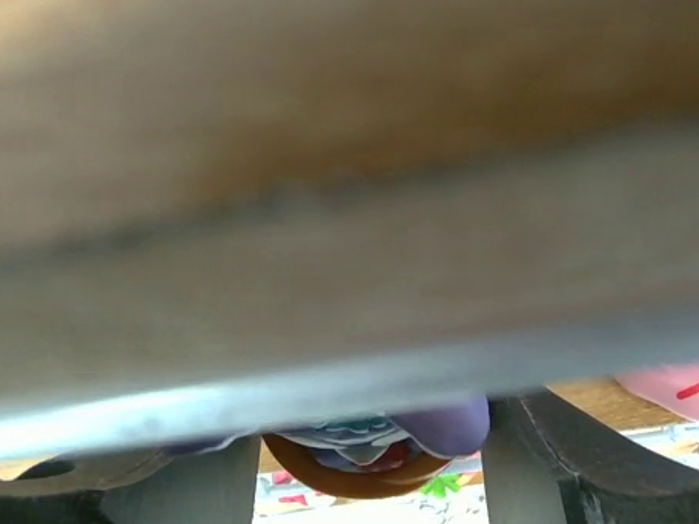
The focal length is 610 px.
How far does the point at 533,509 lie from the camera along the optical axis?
6.4 cm

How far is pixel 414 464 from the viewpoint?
0.416 feet

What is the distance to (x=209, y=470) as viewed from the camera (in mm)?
85

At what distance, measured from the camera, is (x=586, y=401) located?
156 mm

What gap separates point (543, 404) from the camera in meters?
0.097

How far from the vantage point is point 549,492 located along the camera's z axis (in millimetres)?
60

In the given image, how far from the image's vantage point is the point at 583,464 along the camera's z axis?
7.3 centimetres
